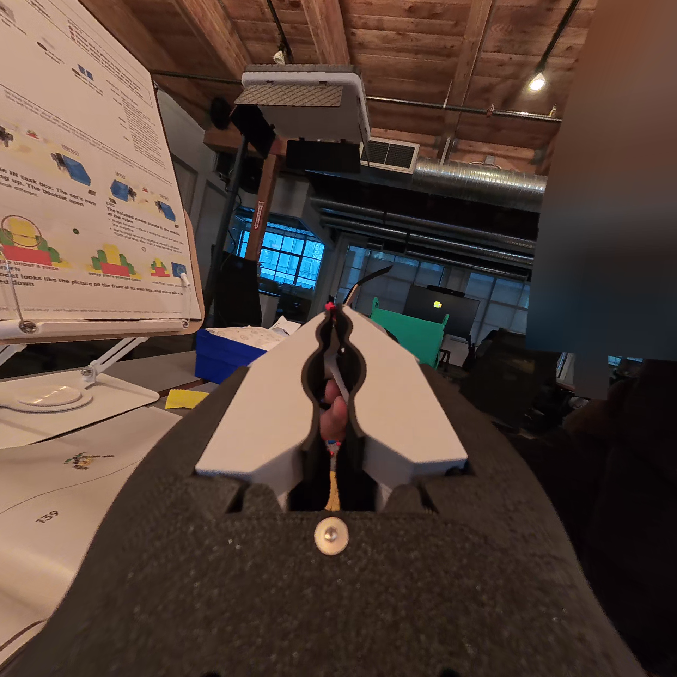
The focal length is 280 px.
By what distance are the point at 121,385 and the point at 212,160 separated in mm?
5743

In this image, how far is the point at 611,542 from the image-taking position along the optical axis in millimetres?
267

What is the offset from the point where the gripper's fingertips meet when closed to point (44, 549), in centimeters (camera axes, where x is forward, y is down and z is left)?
(3.3, 15.2, 19.2)

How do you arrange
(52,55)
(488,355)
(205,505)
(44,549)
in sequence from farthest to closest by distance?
1. (488,355)
2. (52,55)
3. (44,549)
4. (205,505)

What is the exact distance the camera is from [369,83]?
3.23 m

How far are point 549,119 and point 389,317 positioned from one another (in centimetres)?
248.8

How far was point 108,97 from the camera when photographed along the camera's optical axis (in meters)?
0.40

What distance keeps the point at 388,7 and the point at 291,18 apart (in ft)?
3.21

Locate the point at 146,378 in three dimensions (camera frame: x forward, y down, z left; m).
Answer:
(0.535, 0.076, 0.361)

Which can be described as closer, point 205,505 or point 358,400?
point 205,505

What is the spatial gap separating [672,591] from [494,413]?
1058mm

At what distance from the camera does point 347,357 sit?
0.356 ft

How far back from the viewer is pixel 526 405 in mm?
1111

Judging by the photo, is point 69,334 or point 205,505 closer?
point 205,505

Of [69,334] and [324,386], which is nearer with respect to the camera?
[324,386]

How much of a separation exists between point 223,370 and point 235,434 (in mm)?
563

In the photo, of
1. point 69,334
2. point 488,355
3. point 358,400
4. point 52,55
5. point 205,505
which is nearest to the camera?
point 205,505

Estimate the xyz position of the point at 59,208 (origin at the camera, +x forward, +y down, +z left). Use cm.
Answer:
(31.2, -14.3, 30.6)

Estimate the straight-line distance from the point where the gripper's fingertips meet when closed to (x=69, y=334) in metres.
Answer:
0.32

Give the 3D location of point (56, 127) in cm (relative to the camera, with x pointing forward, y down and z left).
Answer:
(32.0, -23.8, 31.8)

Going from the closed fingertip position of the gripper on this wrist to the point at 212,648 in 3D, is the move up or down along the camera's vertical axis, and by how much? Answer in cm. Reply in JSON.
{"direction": "down", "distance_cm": 5.6}

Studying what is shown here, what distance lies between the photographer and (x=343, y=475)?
0.705ft

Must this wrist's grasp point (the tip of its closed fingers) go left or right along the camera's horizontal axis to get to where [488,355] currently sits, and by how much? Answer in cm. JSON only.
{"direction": "right", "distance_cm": 76.7}

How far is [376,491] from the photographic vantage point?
166mm

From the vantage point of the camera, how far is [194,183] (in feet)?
15.49

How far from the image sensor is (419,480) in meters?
0.06

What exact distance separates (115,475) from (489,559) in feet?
1.18
